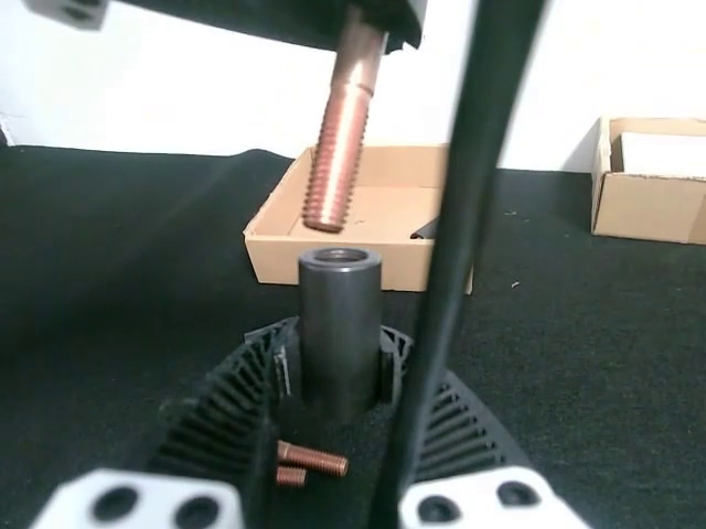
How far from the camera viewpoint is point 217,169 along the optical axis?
1.682 ft

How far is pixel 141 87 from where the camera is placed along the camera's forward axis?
20.94 inches

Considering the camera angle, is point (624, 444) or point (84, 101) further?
point (84, 101)

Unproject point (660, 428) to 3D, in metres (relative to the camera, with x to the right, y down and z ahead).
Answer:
(0.139, 0.077, 0.223)

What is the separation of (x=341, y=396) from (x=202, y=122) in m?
0.477

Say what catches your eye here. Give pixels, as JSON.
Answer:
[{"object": "black cable", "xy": [452, 276]}, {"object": "sleeve", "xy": [338, 298]}]

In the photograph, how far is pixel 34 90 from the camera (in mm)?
581

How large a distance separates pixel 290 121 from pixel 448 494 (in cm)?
46.1

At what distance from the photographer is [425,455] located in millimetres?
86

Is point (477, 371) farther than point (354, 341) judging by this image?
Yes

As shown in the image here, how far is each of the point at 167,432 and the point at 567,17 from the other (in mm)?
403

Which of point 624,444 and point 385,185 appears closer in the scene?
point 624,444

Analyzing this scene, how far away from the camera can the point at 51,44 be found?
537mm

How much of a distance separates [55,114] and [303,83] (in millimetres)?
324

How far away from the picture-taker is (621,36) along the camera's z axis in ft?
1.200

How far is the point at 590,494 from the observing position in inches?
7.83

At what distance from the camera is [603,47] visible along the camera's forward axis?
375 millimetres

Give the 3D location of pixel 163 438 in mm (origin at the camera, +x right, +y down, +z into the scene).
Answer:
(-31, 31, 84)
